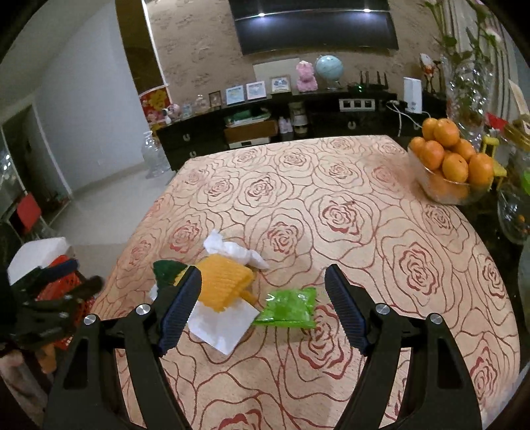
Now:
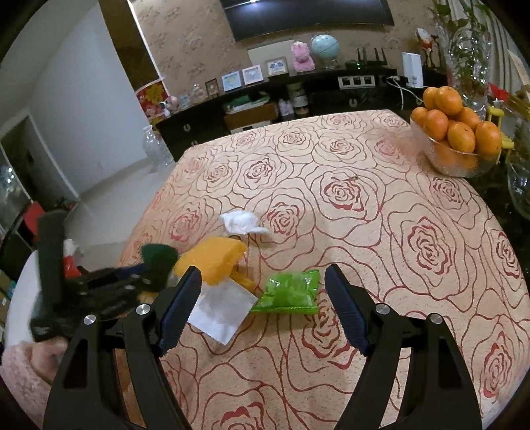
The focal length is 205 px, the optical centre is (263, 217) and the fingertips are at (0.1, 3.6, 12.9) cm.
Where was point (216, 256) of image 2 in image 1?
[218, 266]
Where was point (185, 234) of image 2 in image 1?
[184, 245]
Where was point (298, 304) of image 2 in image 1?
[297, 319]
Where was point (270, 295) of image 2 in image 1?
[270, 309]
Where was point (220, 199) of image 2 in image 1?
[221, 214]
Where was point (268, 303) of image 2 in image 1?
[269, 317]
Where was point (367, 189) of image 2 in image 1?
[363, 214]
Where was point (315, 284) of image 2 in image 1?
[312, 301]
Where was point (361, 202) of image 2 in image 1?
[356, 226]
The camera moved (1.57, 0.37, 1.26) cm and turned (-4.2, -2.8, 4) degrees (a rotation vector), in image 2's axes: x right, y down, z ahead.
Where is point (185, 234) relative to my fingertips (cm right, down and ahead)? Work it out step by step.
Same point in image 1: (184, 245)
Lens distortion: too large to triangulate
Depth ≈ 31.0 cm
Right of the camera ≈ -12.5 cm
Down from the camera ≈ 2.7 cm
From the fingertips = (right, down, depth) − fingertips = (-12.5, 2.7, 31.0) − (0.1, 3.6, 12.9) = (-12.6, -0.9, 18.1) cm
Is that point where the fingertips would close? no
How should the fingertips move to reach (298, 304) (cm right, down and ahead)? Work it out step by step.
Same point in image 1: (297, 319)
Lens distortion: too large to triangulate
Depth ≈ 16.9 cm
Right of the camera ≈ 3.2 cm
Down from the camera ≈ 7.7 cm
From the fingertips = (right, down, depth) − fingertips = (3.2, 7.7, 16.9) − (0.1, 3.6, 12.9) = (3.1, 4.1, 4.0) cm
Is that point where the fingertips would close? no
